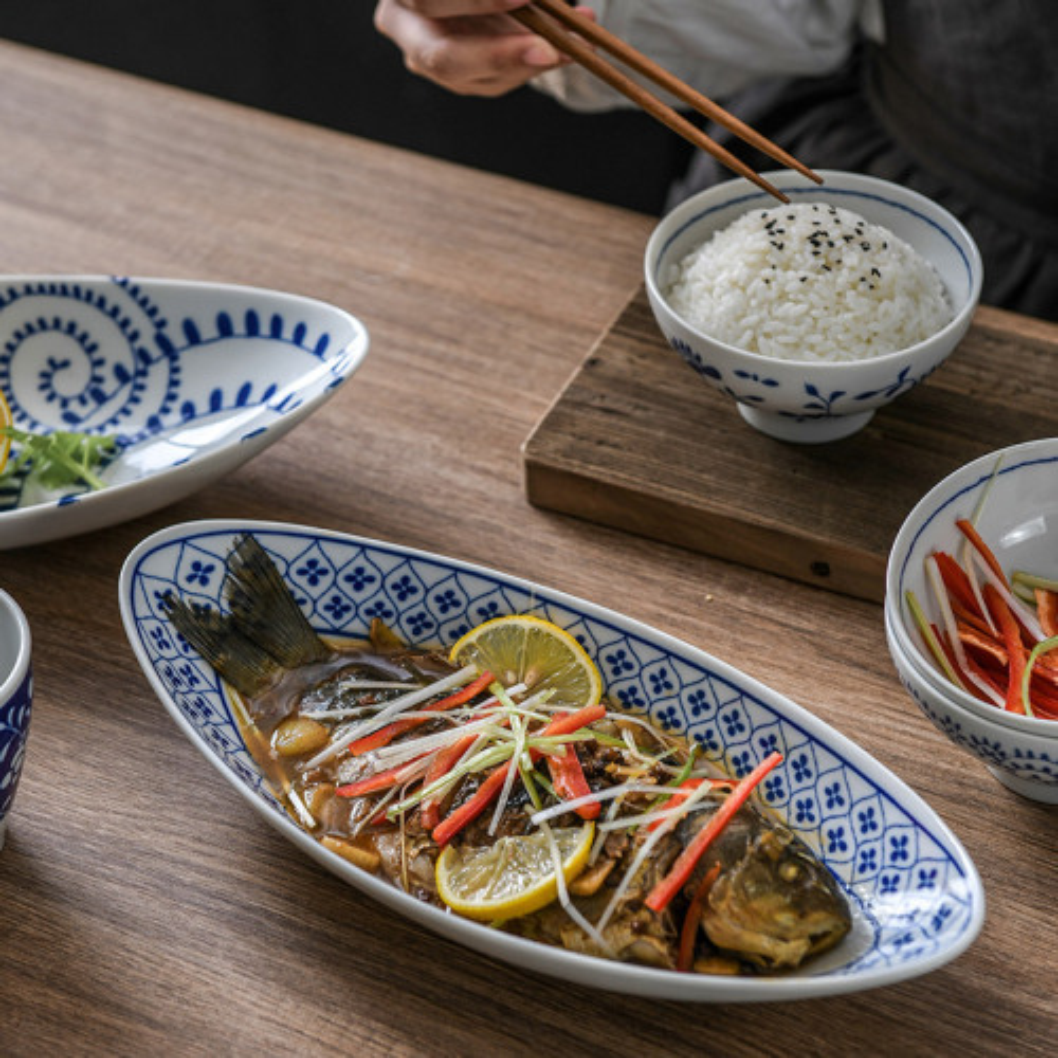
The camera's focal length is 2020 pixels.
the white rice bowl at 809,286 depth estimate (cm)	78.0
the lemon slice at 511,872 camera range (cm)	62.5
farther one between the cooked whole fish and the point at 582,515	point at 582,515
